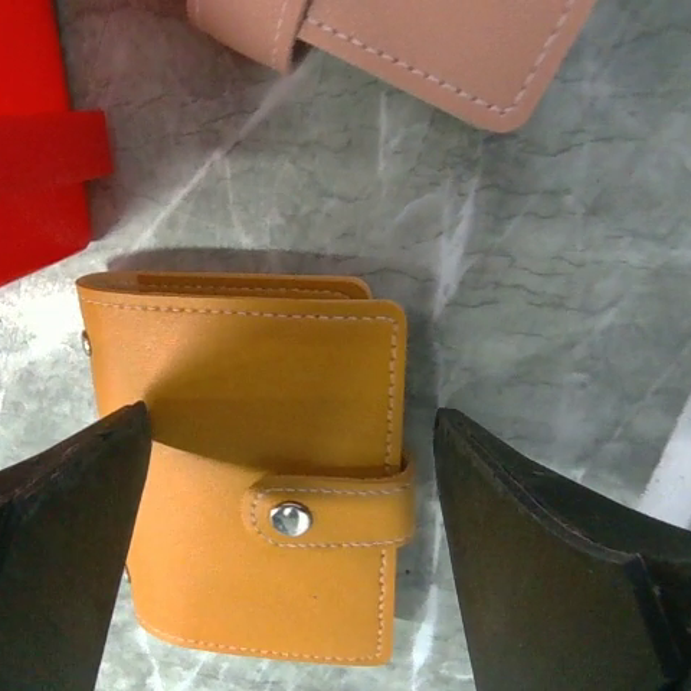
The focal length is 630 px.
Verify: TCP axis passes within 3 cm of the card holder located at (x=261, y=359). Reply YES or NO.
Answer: YES
